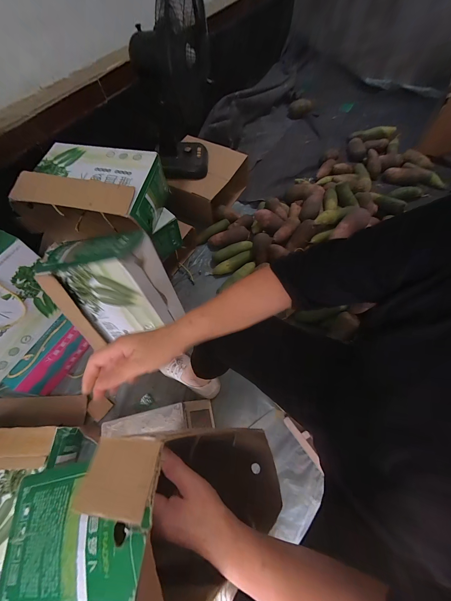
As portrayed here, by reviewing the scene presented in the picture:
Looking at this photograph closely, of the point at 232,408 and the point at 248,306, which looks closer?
the point at 248,306

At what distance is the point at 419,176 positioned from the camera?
47.45 inches

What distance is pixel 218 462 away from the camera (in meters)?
0.55

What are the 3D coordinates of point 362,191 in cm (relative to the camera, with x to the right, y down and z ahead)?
(64.7, -51.9, 112.9)

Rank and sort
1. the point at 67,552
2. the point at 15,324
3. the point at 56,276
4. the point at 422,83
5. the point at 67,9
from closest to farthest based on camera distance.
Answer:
1. the point at 67,552
2. the point at 56,276
3. the point at 15,324
4. the point at 67,9
5. the point at 422,83

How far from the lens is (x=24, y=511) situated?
11.48 inches

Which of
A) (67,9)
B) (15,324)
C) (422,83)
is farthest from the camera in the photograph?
(422,83)

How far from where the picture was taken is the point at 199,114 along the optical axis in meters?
0.93

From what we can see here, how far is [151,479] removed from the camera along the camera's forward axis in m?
0.22

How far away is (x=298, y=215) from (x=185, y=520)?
105.9 cm

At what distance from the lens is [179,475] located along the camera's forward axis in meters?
0.26

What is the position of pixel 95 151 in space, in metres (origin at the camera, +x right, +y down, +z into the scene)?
(-0.405, -0.464, 0.711)

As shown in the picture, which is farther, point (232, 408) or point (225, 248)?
point (225, 248)

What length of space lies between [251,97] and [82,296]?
5.300ft

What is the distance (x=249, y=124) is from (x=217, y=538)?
1959 mm

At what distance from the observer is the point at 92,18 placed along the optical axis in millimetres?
746

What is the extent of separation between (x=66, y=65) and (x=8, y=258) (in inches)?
33.86

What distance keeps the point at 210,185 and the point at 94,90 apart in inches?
20.53

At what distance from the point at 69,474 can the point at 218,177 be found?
3.762 ft

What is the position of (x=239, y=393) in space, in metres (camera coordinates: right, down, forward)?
(0.042, 0.305, 0.766)

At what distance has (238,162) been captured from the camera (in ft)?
3.58

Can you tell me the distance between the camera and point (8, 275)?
0.59 metres

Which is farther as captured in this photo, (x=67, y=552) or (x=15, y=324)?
(x=15, y=324)
